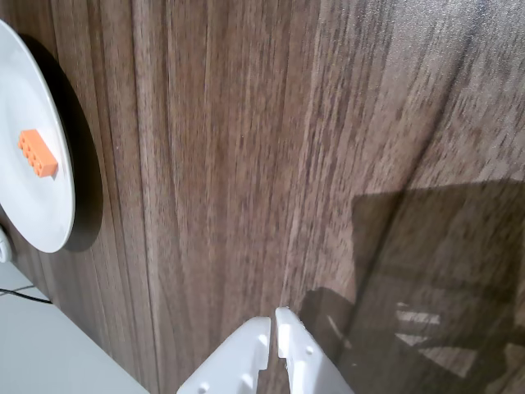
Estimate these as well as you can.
### open gripper how much for the orange lego block near column 38, row 153?
1.7 cm

### From the orange lego block near column 38, row 153, how far is the white plate near column 33, row 91?
4.6 cm

### What distance separates the white plate near column 33, row 91 from the camera?
21.4 cm

